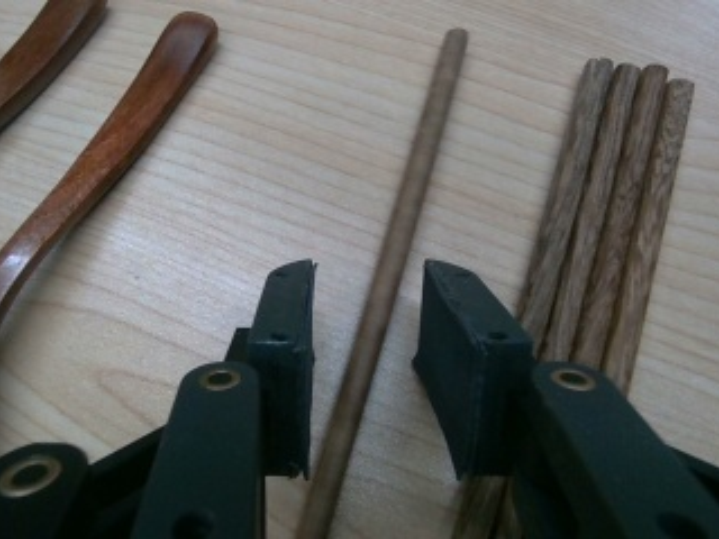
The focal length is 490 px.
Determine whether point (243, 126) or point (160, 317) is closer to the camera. Should be point (160, 317).
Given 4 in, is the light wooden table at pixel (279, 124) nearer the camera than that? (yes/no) No
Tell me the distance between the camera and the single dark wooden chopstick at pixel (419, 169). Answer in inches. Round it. Roughly 5 in.
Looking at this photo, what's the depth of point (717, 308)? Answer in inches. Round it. Approximately 5 in.
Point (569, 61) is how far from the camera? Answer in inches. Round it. That's 6 in.
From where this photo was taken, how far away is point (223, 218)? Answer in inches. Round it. I'd estimate 5 in.
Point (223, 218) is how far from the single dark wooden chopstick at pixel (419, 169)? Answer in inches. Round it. Estimated: 2 in.
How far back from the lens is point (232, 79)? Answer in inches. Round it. I'd say 6 in.
